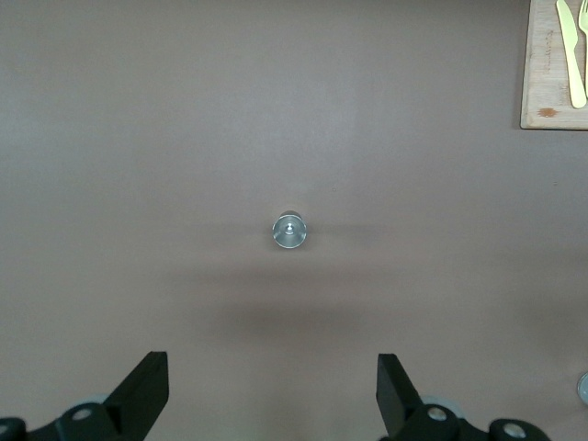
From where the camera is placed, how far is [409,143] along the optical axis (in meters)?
0.599

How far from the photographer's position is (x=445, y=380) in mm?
658

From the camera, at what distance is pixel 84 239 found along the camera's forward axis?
24.22 inches

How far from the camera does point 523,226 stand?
62.0 cm

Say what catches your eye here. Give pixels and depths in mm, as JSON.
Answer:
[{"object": "jigger", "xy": [288, 231], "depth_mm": 602}]

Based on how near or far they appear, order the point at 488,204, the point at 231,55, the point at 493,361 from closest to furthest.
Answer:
1. the point at 231,55
2. the point at 488,204
3. the point at 493,361

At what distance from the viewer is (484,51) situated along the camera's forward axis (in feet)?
1.900

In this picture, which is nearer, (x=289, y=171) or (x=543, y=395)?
(x=289, y=171)

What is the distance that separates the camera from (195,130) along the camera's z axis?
0.592 metres

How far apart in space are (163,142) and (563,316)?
0.773m

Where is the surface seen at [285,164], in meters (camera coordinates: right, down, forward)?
(-0.020, -0.100, 0.602)

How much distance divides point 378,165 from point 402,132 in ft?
0.224

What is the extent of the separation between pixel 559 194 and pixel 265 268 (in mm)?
528

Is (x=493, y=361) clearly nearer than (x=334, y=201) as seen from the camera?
No

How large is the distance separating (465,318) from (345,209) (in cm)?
29.8

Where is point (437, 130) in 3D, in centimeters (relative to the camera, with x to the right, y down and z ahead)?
(23.6, -15.9, 59.6)

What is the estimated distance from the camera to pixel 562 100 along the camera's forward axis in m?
0.575

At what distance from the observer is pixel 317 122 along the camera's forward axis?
59.2cm
